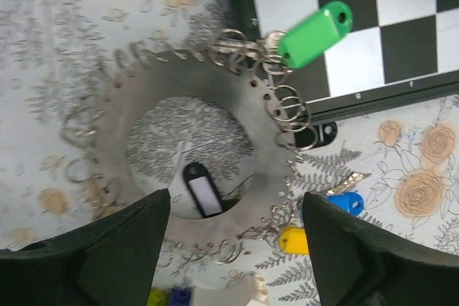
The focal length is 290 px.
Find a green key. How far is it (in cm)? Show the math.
Location: (316, 33)
Endpoints: (305, 19), (327, 49)
Span in the image = √((327 - 305)² + (49 - 19)²) = 37 px
Real span ≈ 2.1 cm
Distance = focal length · real span / span in the image = 290 · 2.1 / 37 = 16.5 cm
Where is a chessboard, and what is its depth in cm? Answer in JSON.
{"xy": [425, 50], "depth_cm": 17.9}
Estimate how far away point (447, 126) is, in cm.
21.3
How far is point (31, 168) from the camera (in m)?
0.203
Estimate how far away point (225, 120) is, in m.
0.203
